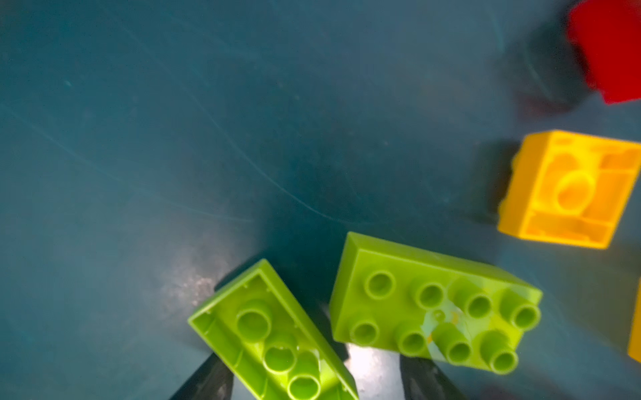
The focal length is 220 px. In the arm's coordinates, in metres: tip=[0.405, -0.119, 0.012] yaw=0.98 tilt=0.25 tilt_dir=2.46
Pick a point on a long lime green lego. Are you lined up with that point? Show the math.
Long lime green lego: pixel (252, 322)
Spot straight below the gripper: (314, 348)
Offset right in the picture ≈ -0.022 m
Offset up in the picture ≈ 0.019 m
Picture right, in the arm's axes = (cos(yaw), sin(yaw)) = (cos(0.98), sin(0.98)) = (0.557, 0.830)
Picture up, in the arm's axes = (-sin(yaw), cos(yaw)) = (-0.830, 0.557)
Move = offset right × picture right + offset up × picture up = -0.022 × (0.557, 0.830) + 0.019 × (-0.830, 0.557) = (-0.028, -0.008) m
Goal = tip + move = (0.405, -0.119) + (-0.028, -0.008) = (0.377, -0.127) m
Distance to move = √((-0.028)² + (-0.008)²) = 0.029 m
Lined up (within 0.02 m)? 0.029 ≥ 0.02, so no
